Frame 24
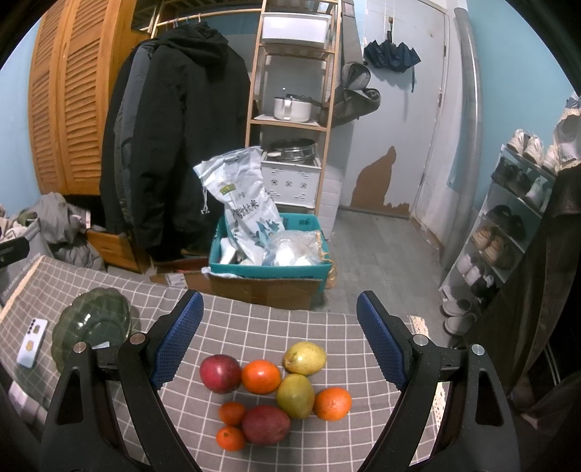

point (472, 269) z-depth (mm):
810
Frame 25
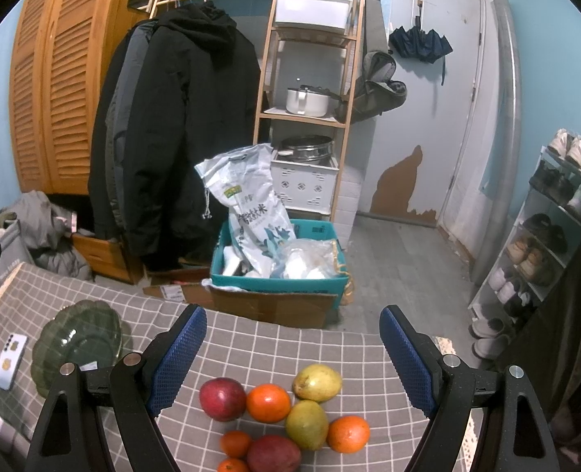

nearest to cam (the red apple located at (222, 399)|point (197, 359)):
red apple located at (222, 399)
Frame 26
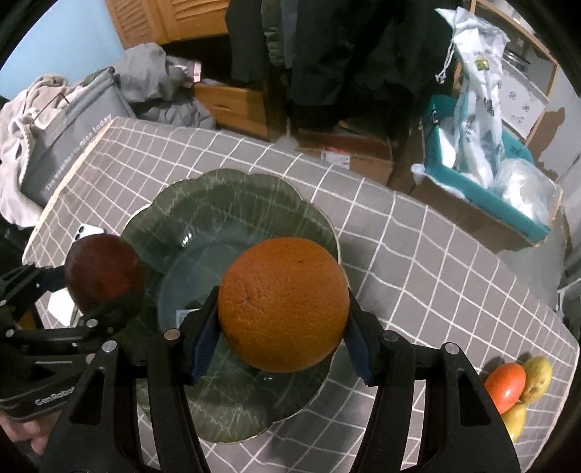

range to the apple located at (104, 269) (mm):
111
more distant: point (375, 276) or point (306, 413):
point (375, 276)
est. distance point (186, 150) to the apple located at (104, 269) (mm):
229
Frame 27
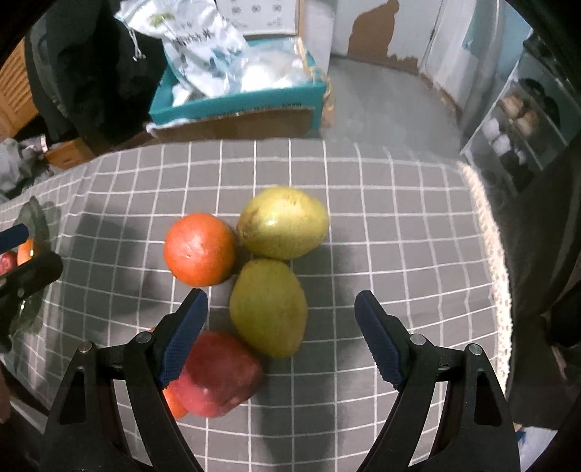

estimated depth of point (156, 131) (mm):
379
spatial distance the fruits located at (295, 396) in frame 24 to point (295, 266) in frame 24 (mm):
380
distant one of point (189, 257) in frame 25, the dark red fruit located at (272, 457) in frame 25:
point (189, 257) in frame 25
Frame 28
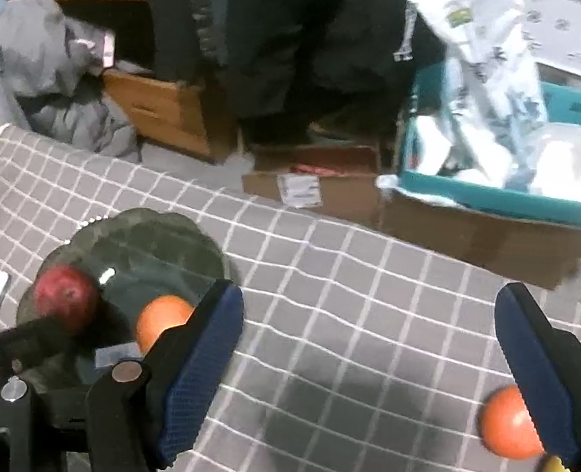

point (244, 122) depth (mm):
943
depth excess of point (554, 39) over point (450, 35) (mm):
118
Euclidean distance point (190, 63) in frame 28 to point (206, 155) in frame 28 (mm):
345
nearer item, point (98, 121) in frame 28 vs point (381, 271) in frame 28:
point (381, 271) in frame 28
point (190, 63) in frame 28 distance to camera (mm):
683
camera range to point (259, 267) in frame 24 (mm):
609
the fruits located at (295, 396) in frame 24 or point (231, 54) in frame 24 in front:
fruits located at (295, 396) in frame 24
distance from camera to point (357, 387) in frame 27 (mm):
169
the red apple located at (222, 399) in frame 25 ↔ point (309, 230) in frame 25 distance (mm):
628
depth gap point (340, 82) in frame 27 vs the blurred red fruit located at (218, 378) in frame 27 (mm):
851
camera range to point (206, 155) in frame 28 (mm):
1013
